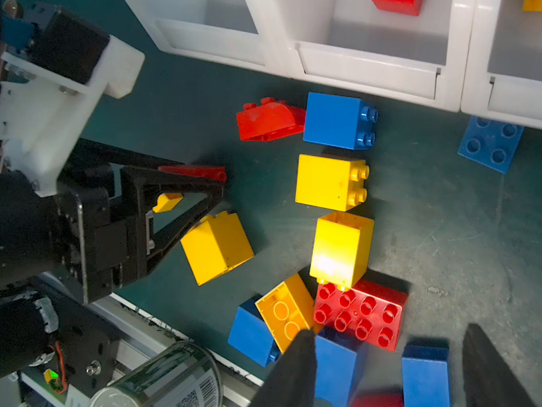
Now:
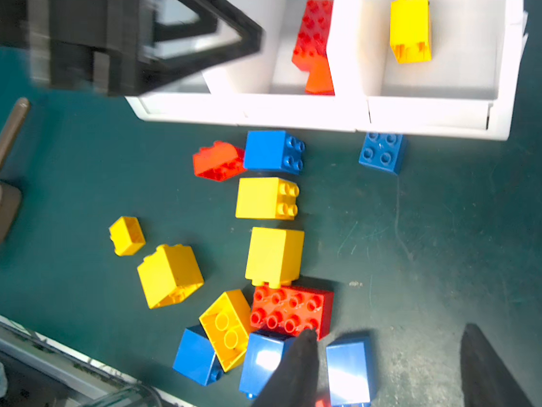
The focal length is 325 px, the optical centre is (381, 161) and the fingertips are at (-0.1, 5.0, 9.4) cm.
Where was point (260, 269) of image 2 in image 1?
[328, 271]
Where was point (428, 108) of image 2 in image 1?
out of view
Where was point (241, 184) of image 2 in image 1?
[302, 161]
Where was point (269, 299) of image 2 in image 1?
[336, 298]
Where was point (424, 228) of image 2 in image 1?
[531, 242]
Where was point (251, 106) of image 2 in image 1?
[314, 60]
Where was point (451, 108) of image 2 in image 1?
out of view
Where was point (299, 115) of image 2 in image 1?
[382, 80]
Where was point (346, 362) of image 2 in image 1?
[425, 376]
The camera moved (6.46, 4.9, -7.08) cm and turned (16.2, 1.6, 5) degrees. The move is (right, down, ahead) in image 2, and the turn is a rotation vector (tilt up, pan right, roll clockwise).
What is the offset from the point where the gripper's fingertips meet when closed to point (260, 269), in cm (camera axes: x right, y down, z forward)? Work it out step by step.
In image 1: (328, 271)
Lens distortion: small
Corrected for the turn = (328, 271) rotated by (-16.2, -1.6, -5) degrees = (325, 394)
Parallax in y = 394 − 269 = 125 px
Pixels from centre = 394 − 161 = 233 px
Depth = (focal length × move down − pixels from centre × move ahead) ÷ parallax = (325 × 4.9 − 233 × (-7.08)) ÷ 125 = (1592.5 − (-1649.64)) ÷ 125 = 3242.14 ÷ 125 = 25.9 cm
Right of the camera ≈ -9.7 cm
Down from the camera ≈ 8.1 cm
Offset = (right, down, depth) − fingertips = (-9.7, 8.1, 25.9) − (-0.1, 5.0, 9.4) = (-9.6, 3.1, 16.5) cm
If I closed now, would that point be between the fingertips? no
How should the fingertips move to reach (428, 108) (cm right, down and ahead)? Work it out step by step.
In image 1: out of view, so can't triangulate
Estimated depth ≈ 24.3 cm
Right of the camera ≈ 3.5 cm
Down from the camera ≈ -3.7 cm
Offset = (right, down, depth) − fingertips = (3.5, -3.7, 24.3) − (-0.1, 5.0, 9.4) = (3.6, -8.7, 14.9) cm
If I closed now, would that point be between the fingertips? no
